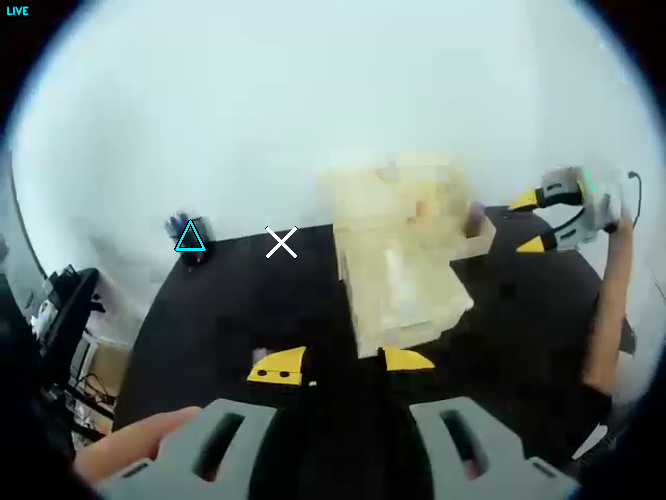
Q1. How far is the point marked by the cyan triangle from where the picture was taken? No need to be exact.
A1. 46 centimeters

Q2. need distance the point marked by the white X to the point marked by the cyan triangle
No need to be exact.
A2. 24 centimeters

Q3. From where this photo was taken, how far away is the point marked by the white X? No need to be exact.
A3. 53 centimeters

